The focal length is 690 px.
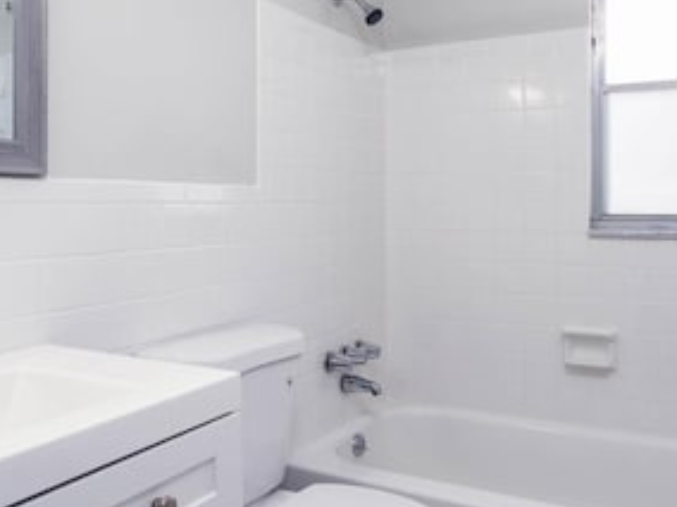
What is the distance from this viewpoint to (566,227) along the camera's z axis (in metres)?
2.60

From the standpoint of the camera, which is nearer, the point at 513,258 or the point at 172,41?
the point at 172,41

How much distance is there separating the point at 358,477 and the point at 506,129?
1.43 meters

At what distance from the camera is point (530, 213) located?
266cm

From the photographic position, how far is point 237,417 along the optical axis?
1255 millimetres

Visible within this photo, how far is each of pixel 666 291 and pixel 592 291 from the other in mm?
252

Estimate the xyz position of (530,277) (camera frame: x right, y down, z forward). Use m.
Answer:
(0.75, 0.09, 2.68)

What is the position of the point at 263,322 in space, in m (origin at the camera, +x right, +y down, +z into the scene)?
(-0.23, 0.21, 2.19)

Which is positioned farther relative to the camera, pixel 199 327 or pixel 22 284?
pixel 199 327

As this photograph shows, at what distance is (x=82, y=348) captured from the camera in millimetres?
1596

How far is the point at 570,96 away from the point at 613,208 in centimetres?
45

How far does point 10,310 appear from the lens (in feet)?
4.81

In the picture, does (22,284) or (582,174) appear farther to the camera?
(582,174)

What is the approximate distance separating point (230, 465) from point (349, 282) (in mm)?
1473

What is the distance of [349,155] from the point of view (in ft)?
8.76

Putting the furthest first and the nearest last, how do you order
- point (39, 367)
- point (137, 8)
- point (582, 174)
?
point (582, 174) > point (137, 8) > point (39, 367)

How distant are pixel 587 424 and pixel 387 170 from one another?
4.17ft

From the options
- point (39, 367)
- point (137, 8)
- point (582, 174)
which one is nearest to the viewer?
point (39, 367)

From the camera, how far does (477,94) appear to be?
8.96ft

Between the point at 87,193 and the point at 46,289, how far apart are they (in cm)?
24

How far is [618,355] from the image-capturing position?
2.54 metres

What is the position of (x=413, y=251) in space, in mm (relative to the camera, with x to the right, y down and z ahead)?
(318, -18, 2904)

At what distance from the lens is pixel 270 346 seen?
188 cm
